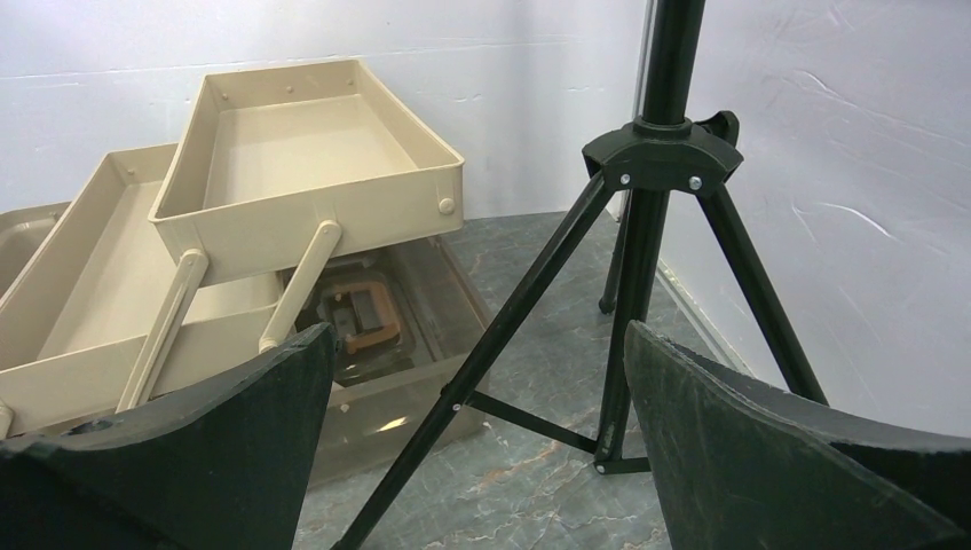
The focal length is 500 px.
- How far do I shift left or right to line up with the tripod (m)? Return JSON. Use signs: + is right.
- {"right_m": 0.083}
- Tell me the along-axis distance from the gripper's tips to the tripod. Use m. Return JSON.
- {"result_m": 0.099}
